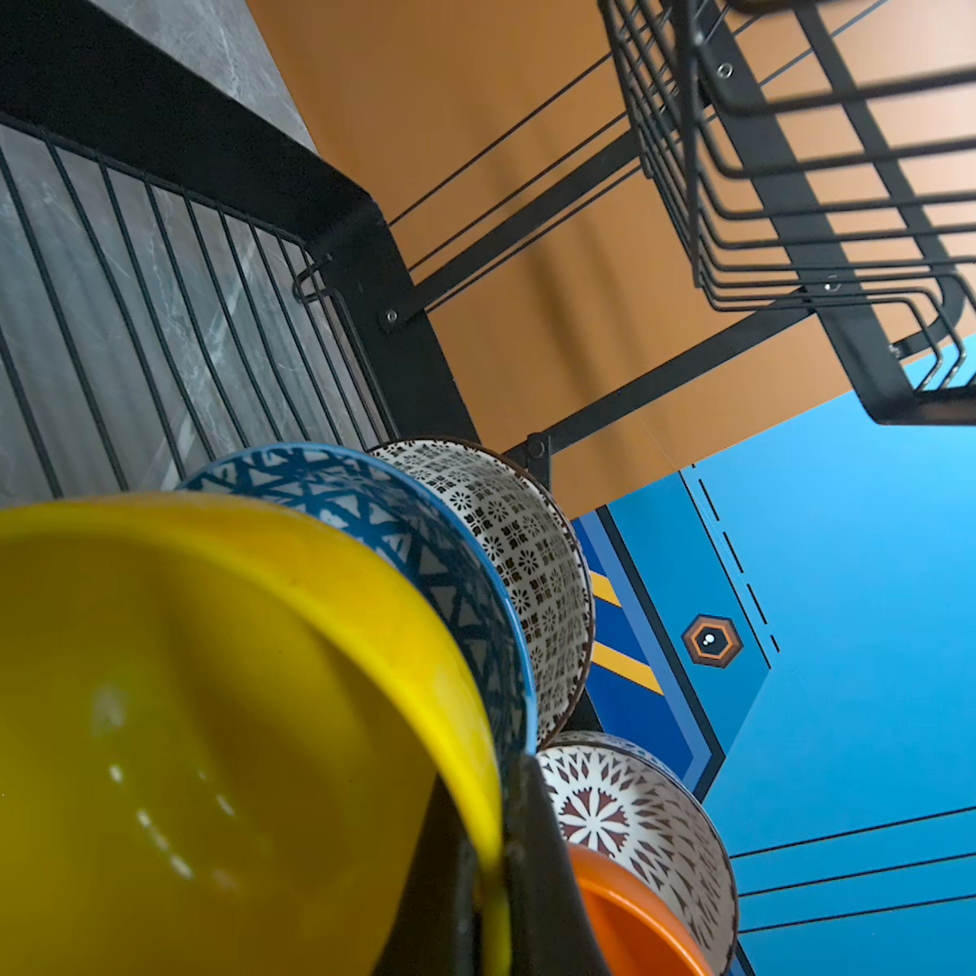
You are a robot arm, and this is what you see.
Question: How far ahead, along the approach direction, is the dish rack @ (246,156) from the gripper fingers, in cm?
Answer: about 22.0 centimetres

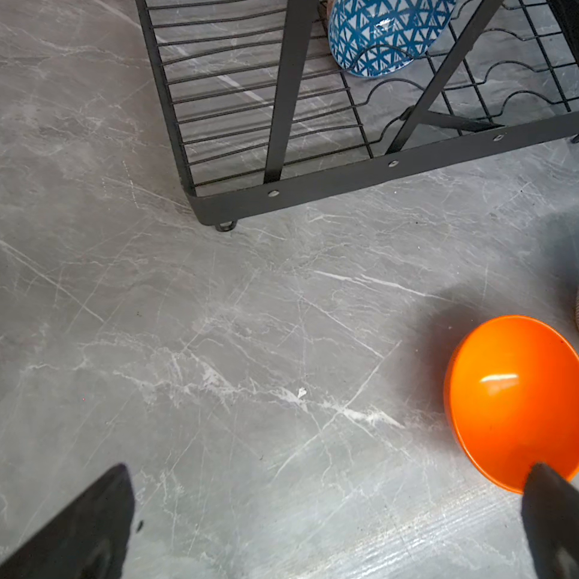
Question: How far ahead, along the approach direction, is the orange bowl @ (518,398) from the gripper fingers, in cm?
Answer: about 17.6 centimetres

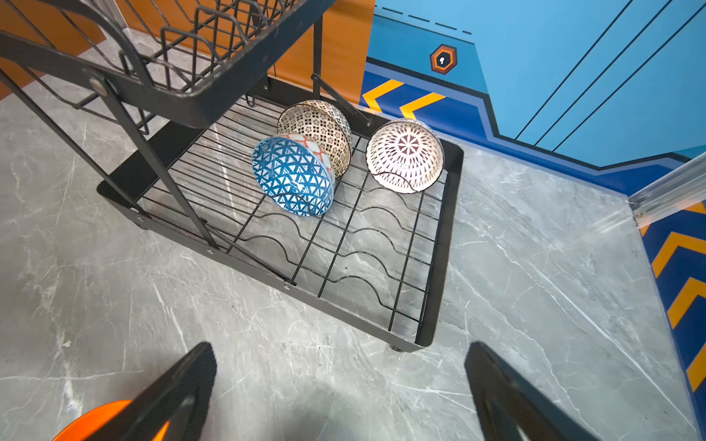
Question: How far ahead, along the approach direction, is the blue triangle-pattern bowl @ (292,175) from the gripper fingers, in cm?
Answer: about 23.8 centimetres

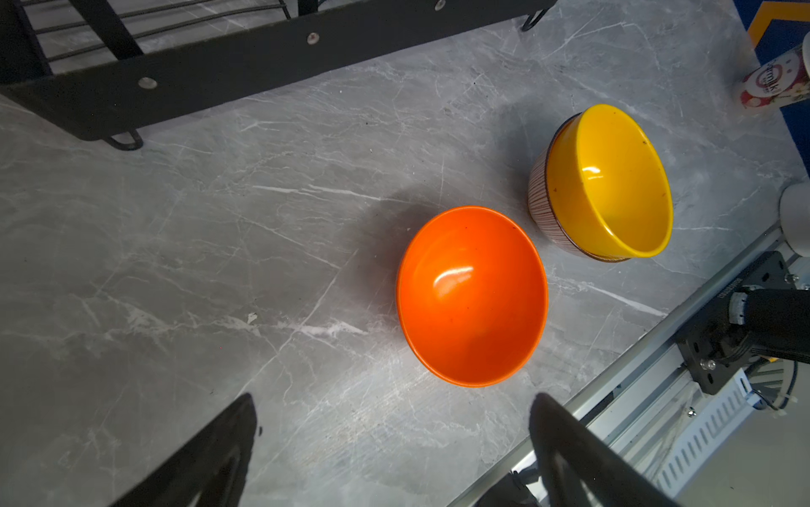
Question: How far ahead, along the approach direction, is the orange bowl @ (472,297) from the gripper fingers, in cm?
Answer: about 12.7 centimetres

